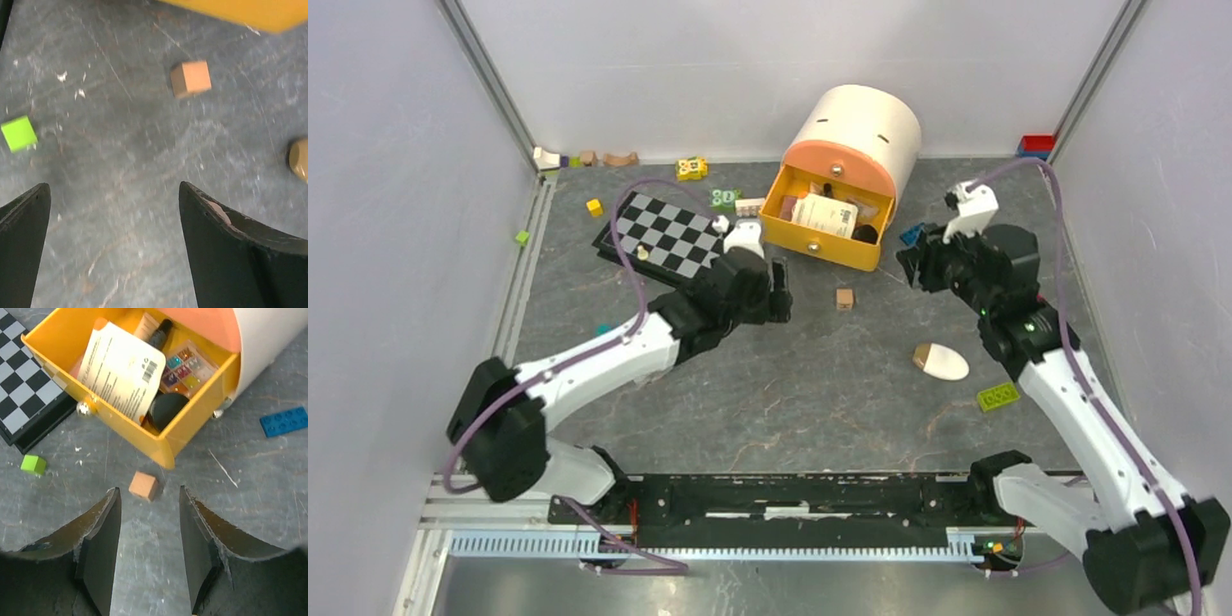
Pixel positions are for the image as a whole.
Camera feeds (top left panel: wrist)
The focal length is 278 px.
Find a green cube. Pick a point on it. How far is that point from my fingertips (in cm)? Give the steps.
Where the fingertips would meet: at (113, 189), depth ≈ 14.9 cm
Green cube: at (19, 133), depth ≈ 24.6 cm
Forward = object depth − fingertip depth = 24.6 − 14.9 = 9.7 cm
Right of the fingertips ≈ -8.5 cm
Down from the fingertips ≈ -3.7 cm
Distance = √(forward² + right² + down²) = √(9.7² + (-8.5)² + (-3.7)²) = 13.4 cm
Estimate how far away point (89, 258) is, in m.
0.283
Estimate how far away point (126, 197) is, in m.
0.296
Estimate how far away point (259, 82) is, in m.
0.345
